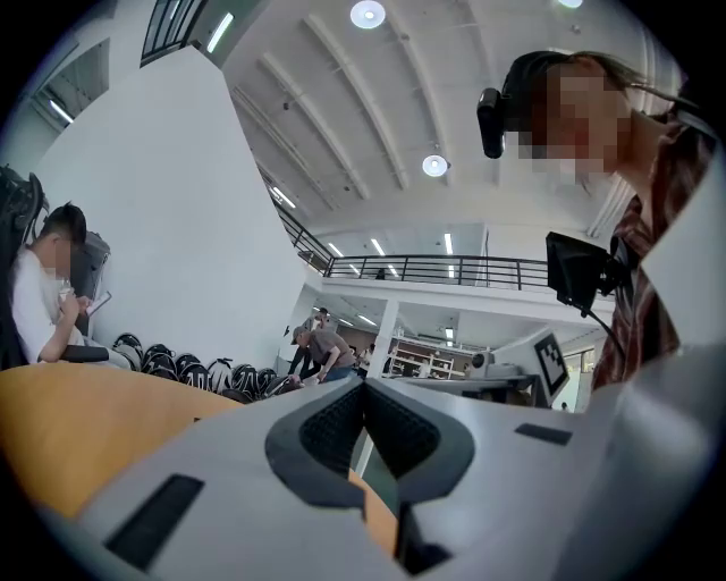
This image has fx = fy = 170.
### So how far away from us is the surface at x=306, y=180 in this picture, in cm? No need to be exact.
486 centimetres

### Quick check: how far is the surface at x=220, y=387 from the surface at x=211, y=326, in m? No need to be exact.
0.76 metres

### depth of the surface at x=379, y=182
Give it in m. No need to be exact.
4.63 metres

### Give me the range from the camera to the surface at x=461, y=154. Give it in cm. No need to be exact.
321 centimetres

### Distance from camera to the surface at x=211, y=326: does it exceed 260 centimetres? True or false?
false

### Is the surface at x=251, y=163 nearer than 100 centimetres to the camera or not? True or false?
false

